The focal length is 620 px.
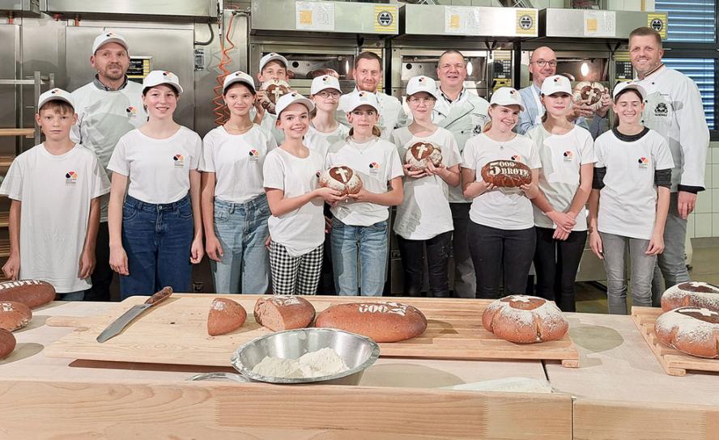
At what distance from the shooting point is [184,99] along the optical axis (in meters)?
4.62

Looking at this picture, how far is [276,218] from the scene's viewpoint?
2996 mm

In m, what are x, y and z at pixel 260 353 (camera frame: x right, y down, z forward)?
(-0.22, 0.29, 1.36)

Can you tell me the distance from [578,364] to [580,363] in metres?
0.02

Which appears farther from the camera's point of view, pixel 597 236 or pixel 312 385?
pixel 597 236

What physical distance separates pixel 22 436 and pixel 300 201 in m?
1.80

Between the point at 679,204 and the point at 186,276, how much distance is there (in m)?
2.62

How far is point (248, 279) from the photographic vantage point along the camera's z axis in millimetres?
3180

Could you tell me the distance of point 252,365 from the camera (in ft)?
4.29

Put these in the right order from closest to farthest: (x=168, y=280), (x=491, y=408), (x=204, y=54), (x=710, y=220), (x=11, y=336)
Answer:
(x=491, y=408), (x=11, y=336), (x=168, y=280), (x=204, y=54), (x=710, y=220)

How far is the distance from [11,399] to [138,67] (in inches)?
149

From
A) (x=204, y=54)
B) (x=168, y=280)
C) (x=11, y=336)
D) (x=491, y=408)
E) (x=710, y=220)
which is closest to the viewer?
(x=491, y=408)

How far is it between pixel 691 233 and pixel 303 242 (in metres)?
5.32

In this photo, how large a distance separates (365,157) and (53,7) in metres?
2.75

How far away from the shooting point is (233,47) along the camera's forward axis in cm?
471

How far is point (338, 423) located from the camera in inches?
45.5

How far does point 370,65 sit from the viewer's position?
352 cm

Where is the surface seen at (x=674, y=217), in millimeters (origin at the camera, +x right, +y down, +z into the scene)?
(1714, -11, 3355)

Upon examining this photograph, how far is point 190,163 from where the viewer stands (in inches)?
121

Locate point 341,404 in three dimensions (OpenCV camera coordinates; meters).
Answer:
(-0.03, 0.34, 1.15)

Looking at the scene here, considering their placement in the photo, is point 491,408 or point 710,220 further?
point 710,220

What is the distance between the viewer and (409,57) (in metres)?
5.09

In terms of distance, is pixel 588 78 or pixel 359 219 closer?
pixel 359 219
